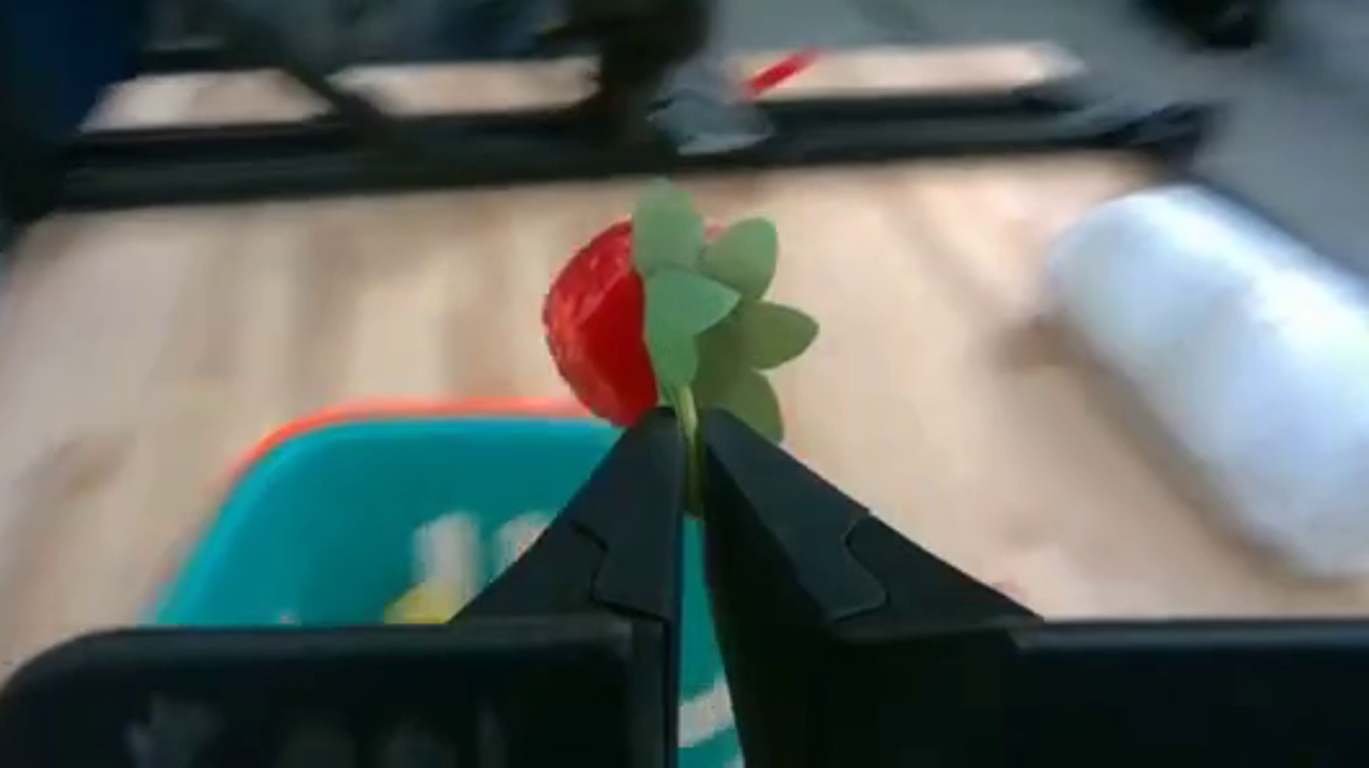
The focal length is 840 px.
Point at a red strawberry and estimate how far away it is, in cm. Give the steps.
Pixel: (612, 323)
Edges: (584, 248), (607, 419)
Size in pixels = √((607 − 584)² + (419 − 248)²) = 173 px
Actual size ≈ 2.8 cm
Depth = focal length × actual size ÷ size in pixels = 840 × 2.8 ÷ 173 = 13.6 cm
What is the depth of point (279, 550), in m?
0.249
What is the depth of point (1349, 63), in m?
3.030
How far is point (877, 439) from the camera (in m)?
0.390
